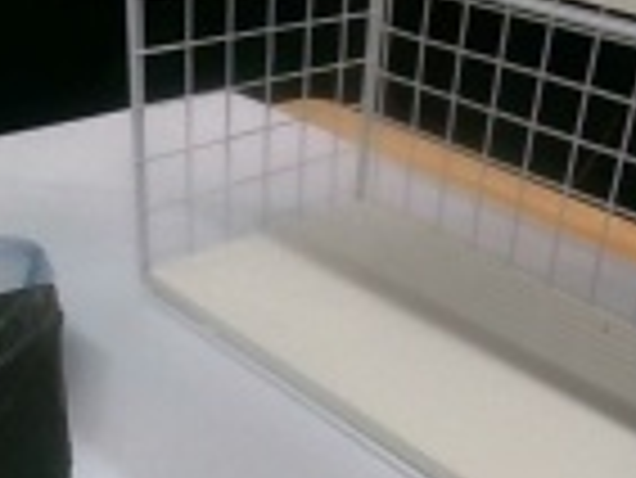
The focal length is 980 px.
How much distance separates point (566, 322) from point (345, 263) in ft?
0.382

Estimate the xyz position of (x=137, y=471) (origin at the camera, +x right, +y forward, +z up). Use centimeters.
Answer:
(-6.9, 37.6, -9.0)

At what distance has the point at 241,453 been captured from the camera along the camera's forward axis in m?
0.389

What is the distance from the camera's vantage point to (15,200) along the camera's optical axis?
0.591 m

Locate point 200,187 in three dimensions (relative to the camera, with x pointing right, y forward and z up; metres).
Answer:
(-0.073, 0.626, 0.032)

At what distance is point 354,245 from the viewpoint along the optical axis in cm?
52.8

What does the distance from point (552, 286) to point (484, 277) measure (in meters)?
0.035

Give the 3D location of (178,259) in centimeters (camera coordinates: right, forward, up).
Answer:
(-7.0, 50.3, -1.1)

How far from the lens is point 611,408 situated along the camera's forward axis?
40.4 centimetres

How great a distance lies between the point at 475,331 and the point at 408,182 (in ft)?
0.560

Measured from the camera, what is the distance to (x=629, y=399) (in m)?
0.412

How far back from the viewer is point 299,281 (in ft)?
1.607

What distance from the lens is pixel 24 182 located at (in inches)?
24.40

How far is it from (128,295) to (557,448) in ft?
0.758

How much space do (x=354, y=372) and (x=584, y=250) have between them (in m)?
0.195

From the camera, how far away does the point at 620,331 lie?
0.462 m

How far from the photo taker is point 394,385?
413 millimetres
